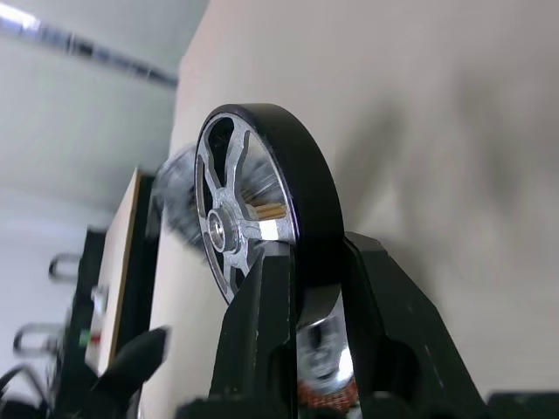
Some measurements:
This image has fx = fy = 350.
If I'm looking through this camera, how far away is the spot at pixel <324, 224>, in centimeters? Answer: 8.9cm
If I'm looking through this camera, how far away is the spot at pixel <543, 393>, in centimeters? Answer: 5.3cm
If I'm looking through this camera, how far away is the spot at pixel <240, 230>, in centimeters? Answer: 12.6cm
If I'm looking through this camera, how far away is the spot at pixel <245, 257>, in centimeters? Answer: 12.5cm
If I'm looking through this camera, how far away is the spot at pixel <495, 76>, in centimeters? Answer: 14.9cm
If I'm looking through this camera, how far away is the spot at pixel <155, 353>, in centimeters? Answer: 24.3cm
